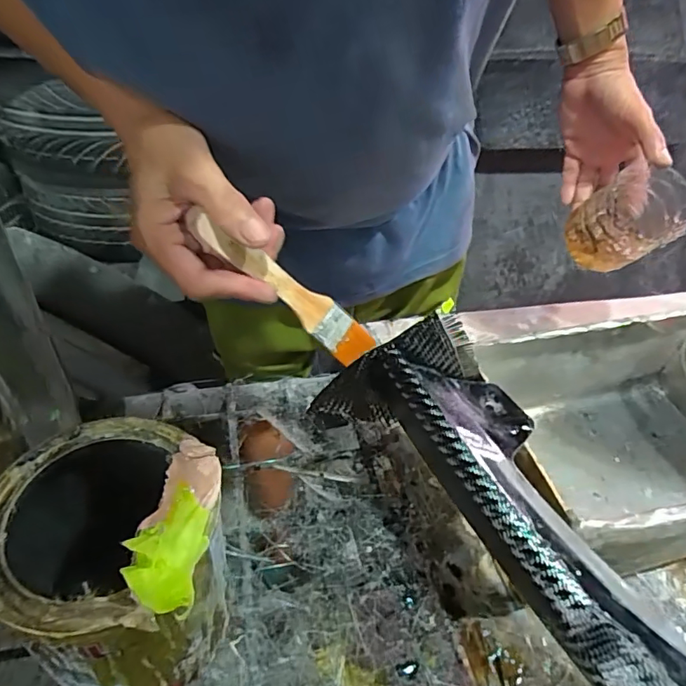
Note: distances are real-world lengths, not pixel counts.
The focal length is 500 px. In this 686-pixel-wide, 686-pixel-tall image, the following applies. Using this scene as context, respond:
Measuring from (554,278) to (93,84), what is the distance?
4.192 ft

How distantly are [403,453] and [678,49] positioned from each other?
128.4 centimetres

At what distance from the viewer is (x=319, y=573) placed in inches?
13.92

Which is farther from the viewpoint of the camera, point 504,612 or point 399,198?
point 399,198

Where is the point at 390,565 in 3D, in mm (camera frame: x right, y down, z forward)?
(34, 160, 361)

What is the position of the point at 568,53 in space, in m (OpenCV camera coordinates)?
(0.216, -0.278, 0.481)

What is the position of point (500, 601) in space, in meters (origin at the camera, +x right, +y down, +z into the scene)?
(0.106, 0.175, 0.341)

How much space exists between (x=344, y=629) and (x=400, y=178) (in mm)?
339

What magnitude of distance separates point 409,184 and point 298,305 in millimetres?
190

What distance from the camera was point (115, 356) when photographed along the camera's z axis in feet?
3.302

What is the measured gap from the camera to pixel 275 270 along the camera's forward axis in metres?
0.306

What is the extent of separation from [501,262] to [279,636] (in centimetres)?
116.2

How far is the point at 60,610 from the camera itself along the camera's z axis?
0.649 ft

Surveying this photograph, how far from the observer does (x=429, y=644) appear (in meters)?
0.326

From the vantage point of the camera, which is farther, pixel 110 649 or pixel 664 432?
pixel 664 432

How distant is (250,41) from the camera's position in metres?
0.253

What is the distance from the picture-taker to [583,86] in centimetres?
48.3

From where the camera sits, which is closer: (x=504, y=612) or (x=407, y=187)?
(x=504, y=612)

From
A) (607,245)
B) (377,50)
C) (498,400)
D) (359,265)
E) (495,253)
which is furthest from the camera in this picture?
(495,253)

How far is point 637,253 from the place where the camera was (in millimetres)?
465

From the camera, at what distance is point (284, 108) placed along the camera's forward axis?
288 mm

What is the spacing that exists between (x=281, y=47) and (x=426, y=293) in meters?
0.452

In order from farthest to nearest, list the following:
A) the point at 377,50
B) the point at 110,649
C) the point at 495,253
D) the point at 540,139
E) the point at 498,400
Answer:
the point at 495,253
the point at 540,139
the point at 498,400
the point at 377,50
the point at 110,649
